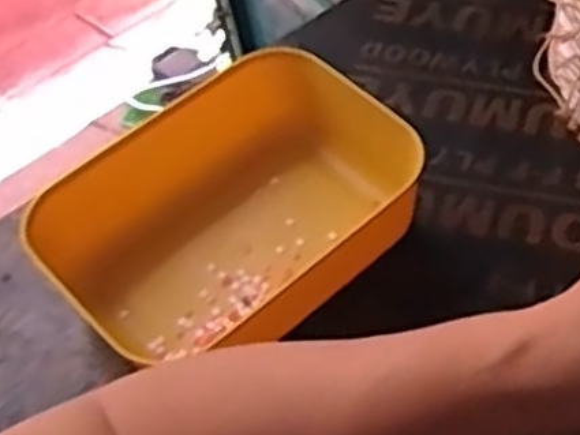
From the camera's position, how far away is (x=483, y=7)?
639 millimetres

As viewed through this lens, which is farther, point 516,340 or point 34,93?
point 34,93

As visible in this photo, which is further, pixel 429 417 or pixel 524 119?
pixel 524 119

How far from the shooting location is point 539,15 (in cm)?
61.2

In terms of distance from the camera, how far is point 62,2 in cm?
260.2

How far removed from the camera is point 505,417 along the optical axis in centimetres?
31.3

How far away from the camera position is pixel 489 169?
0.548 metres

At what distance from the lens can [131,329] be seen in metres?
0.519

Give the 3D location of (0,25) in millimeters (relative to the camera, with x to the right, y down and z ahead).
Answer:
(-785, -529, 2698)

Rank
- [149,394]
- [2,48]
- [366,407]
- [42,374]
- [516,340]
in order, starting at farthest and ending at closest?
[2,48] > [42,374] > [149,394] > [366,407] > [516,340]

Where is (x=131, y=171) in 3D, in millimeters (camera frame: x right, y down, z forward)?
(-86, -25, 530)

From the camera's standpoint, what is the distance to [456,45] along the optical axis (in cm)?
61.9

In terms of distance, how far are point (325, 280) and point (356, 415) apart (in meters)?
0.146

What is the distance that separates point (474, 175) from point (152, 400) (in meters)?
0.255

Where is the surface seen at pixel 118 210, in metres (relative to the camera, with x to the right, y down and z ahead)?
(-0.094, -0.004, 0.535)

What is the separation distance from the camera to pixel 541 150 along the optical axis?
55.0 centimetres

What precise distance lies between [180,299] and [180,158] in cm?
8.1

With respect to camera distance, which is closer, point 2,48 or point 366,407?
point 366,407

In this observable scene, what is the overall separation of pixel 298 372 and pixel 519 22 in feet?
1.183

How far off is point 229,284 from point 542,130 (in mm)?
212

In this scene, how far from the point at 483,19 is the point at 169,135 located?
9.44 inches

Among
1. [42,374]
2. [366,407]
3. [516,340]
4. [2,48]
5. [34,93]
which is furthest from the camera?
[2,48]

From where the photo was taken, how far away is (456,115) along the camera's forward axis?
0.582m
